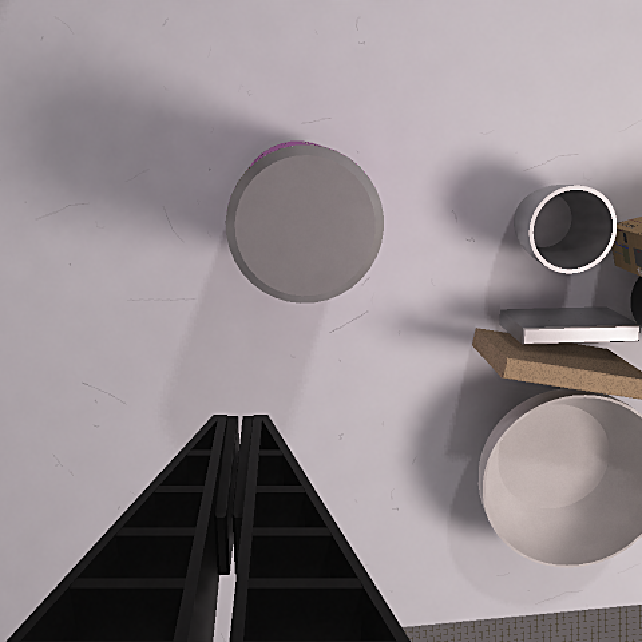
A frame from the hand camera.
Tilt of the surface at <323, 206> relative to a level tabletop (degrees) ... 0°
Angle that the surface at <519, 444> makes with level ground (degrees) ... 0°
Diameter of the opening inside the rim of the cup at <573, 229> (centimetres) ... 4.1 cm
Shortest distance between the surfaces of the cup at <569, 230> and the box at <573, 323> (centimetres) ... 2.9 cm
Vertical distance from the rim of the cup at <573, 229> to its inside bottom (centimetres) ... 4.4 cm
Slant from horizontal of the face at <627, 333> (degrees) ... 0°
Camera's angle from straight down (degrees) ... 14°
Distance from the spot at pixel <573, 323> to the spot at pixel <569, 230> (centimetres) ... 5.7 cm
